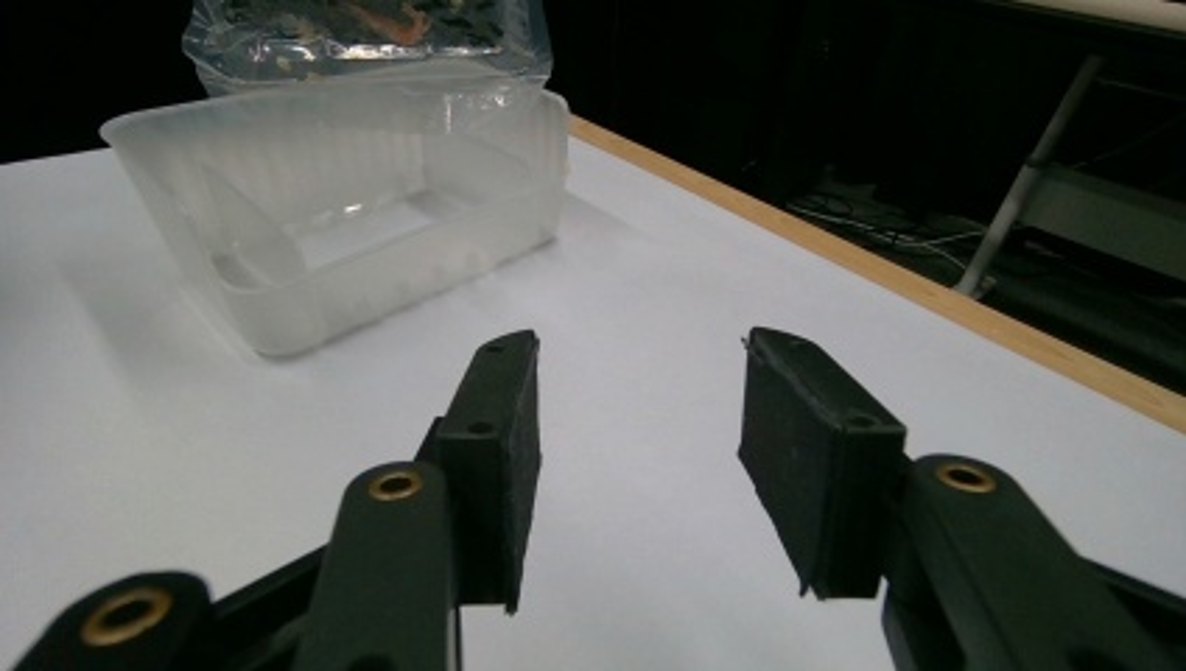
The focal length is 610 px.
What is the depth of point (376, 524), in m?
0.06
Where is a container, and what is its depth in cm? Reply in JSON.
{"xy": [337, 211], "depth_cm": 43.2}
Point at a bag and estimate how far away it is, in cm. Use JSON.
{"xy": [365, 34], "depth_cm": 32.4}
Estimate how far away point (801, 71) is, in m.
1.53
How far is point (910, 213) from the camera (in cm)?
202.5
